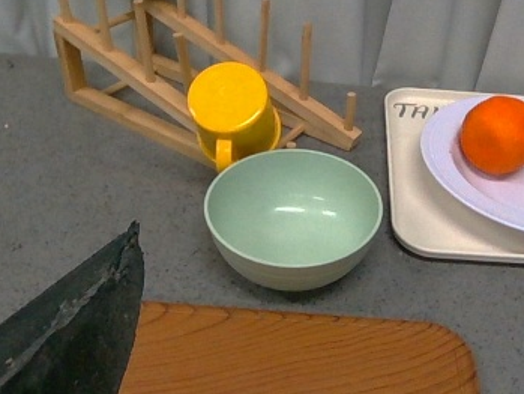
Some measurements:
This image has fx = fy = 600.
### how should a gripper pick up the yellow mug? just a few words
grip its handle or rim gently

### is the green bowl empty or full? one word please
empty

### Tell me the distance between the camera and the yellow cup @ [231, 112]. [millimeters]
496

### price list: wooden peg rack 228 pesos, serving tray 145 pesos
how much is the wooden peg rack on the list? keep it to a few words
228 pesos

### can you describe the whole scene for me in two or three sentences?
a pale green bowl sits on a speckled grey surface, with a yellow mug by a wooden peg rack behind it. to the right is a cream tray holding a lavender dish with a round orange object in it. a wooden board lies in front, and a pale curtain hangs at the back.

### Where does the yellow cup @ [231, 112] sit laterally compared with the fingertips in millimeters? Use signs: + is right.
-93

